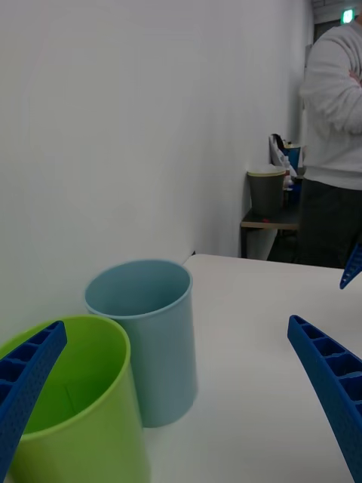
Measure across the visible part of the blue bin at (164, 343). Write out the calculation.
Real span ≈ 26.2 cm
Edges: (125, 263), (192, 403)
Span in the image = sqrt((192 - 125)^2 + (403 - 263)^2) = 155 px
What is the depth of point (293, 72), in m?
3.04
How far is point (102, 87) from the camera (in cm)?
55.8
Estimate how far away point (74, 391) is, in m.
0.40
